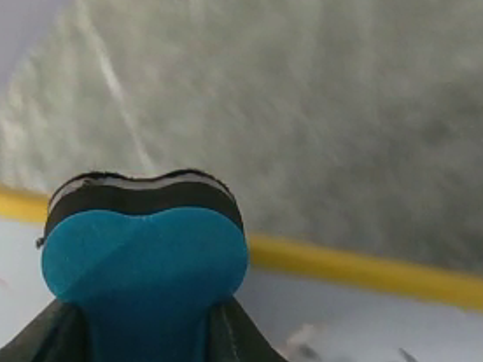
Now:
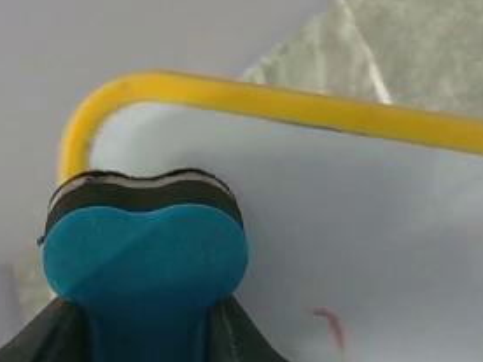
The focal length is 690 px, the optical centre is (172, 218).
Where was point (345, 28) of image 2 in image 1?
[81, 19]
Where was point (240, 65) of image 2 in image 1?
[15, 58]
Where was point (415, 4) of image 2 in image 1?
out of view
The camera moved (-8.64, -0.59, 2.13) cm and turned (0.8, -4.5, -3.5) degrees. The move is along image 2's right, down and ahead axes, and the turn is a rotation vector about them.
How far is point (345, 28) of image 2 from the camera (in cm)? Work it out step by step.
Match in image 1: (81, 19)
Lens distortion: small
Corrected for the turn = (81, 19) rotated by (-0.8, 4.5, 3.5) degrees = (148, 27)
Parallax in x = 148 - 345 = -197 px
Pixels from centre = 148 - 172 = -24 px
Depth = (focal length * move right - pixels from centre * move ahead) / parallax = (690 * (-8.64) - (-24) * 2.13) / (-197) = (-5961.6 - (-51.12)) / (-197) = -5910.48 / (-197) = 30.0 cm
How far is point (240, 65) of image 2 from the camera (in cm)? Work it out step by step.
Match in image 1: (15, 58)
Lens distortion: small
Corrected for the turn = (15, 58) rotated by (-0.8, 4.5, 3.5) degrees = (81, 63)
Parallax in x = 81 - 240 = -159 px
Pixels from centre = 81 - 172 = -91 px
Depth = (focal length * move right - pixels from centre * move ahead) / parallax = (690 * (-8.64) - (-91) * 2.13) / (-159) = (-5961.6 - (-193.83)) / (-159) = -5767.77 / (-159) = 36.3 cm
